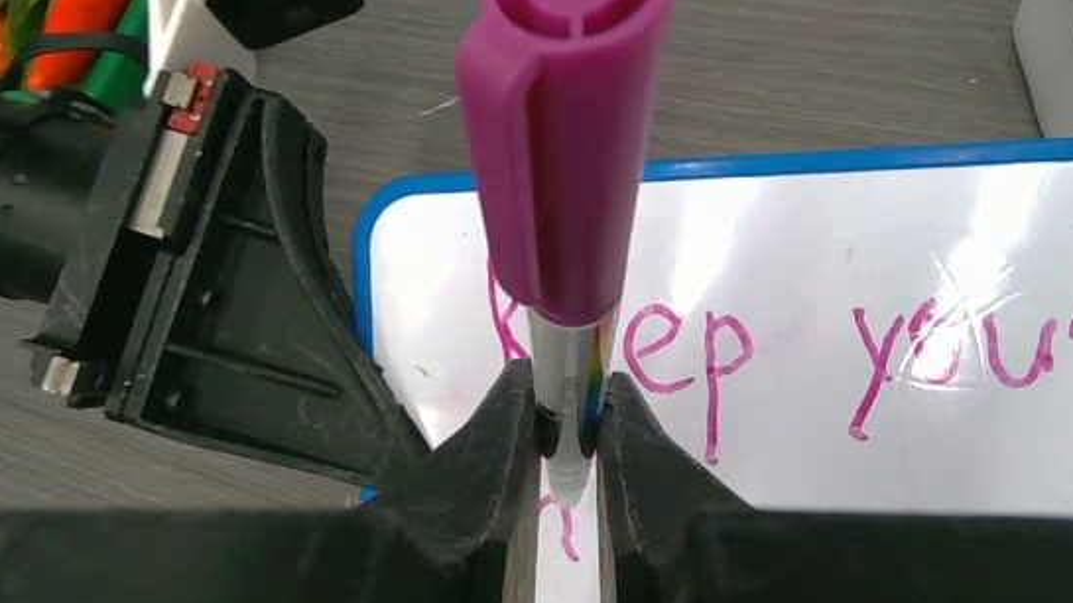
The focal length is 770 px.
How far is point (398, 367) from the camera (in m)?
0.224
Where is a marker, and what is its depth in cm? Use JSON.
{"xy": [556, 64], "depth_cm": 4.9}
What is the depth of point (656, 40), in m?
0.050
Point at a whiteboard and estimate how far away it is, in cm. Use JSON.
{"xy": [938, 330], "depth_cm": 19.1}
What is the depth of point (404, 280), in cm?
22.5
